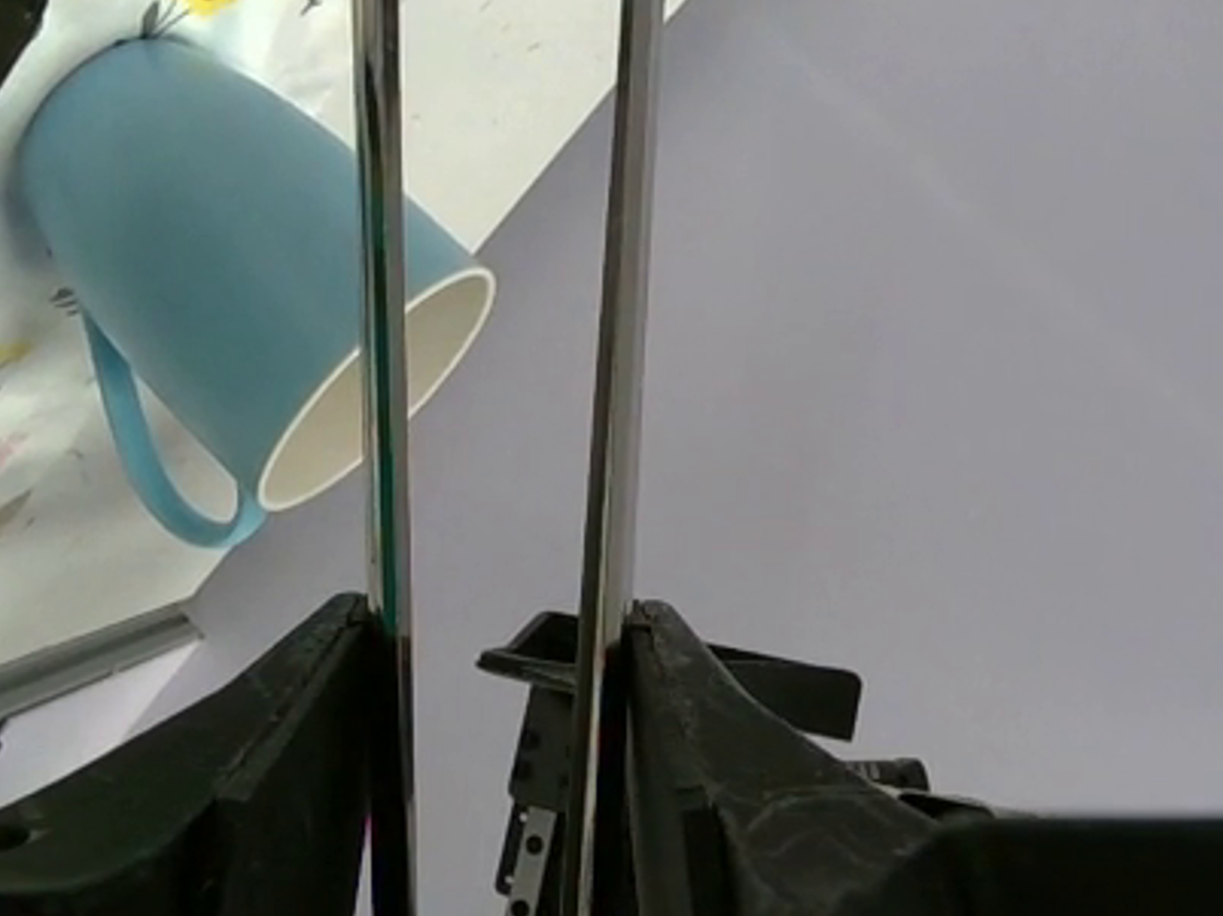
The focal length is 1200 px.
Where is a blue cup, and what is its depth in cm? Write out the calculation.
Pixel: (196, 211)
Edges: (137, 41), (308, 497)
Span in the image = √((308 - 137)² + (497 - 41)²) = 487 px
Real span ≈ 12.2 cm
Depth = focal length × real span / span in the image = 1200 × 12.2 / 487 = 30.1 cm
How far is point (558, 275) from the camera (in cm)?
67.9
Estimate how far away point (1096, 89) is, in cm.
61.7
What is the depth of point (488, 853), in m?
0.749
